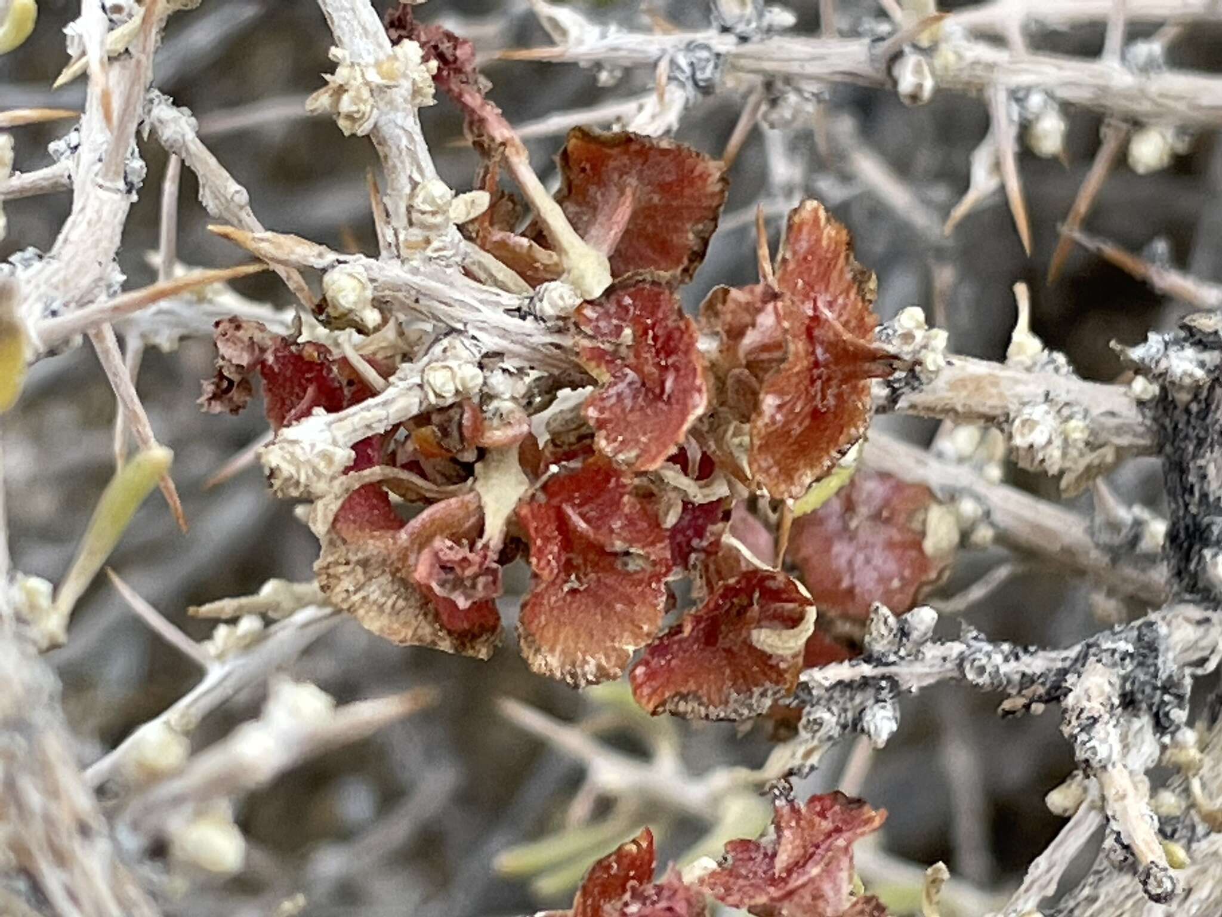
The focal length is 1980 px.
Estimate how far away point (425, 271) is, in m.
0.094
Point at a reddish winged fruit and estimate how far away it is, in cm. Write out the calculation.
Location: (799, 354)
Edges: (784, 497), (814, 200)
Apparent size = √((814 - 784)² + (497 - 200)²) = 299 px
True size ≈ 1.4 cm
Distance from the camera = focal length × true size / apparent size = 1980 × 1.4 / 299 = 9.3 cm
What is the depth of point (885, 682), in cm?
10.2
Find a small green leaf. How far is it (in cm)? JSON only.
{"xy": [110, 522], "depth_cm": 8.6}
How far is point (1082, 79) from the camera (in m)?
0.122
